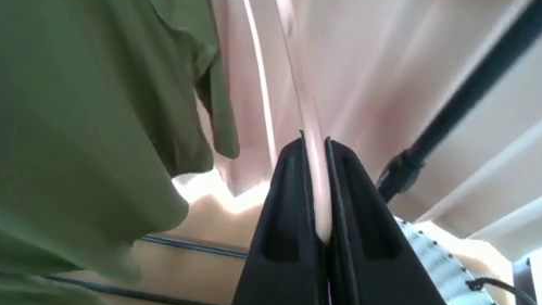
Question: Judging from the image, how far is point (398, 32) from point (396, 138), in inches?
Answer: 11.9 in

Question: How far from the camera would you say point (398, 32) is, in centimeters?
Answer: 51.9 cm

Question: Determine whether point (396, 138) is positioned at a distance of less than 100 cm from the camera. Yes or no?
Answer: yes

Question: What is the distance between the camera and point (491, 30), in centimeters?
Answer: 48.9 cm

